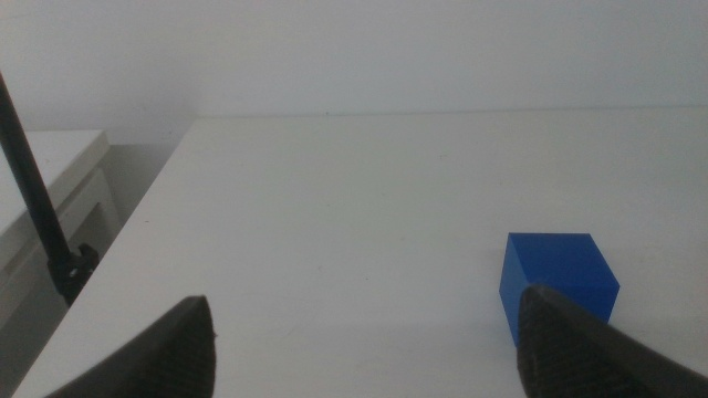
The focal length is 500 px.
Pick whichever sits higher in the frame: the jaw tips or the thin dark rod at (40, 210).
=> the thin dark rod at (40, 210)
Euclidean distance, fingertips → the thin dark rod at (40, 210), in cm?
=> 41.0 cm
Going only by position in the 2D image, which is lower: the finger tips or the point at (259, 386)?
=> the point at (259, 386)
